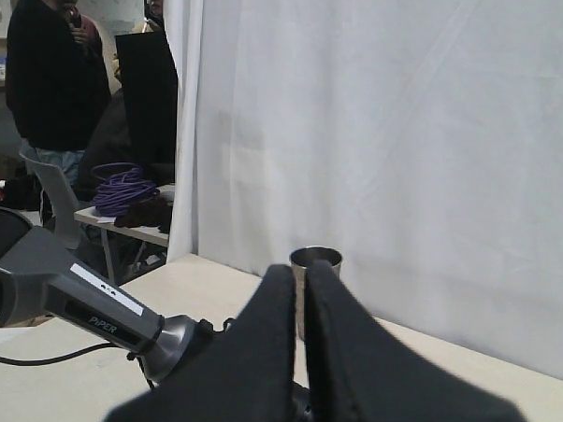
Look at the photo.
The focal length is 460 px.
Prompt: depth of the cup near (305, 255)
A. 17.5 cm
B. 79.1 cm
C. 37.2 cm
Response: B. 79.1 cm

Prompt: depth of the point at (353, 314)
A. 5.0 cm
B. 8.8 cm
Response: B. 8.8 cm

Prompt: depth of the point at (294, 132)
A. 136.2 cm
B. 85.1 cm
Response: B. 85.1 cm

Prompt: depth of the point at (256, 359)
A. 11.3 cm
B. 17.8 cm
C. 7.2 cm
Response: C. 7.2 cm

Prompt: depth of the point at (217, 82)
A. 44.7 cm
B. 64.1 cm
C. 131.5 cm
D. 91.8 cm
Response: D. 91.8 cm

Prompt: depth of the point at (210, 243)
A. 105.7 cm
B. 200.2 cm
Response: A. 105.7 cm

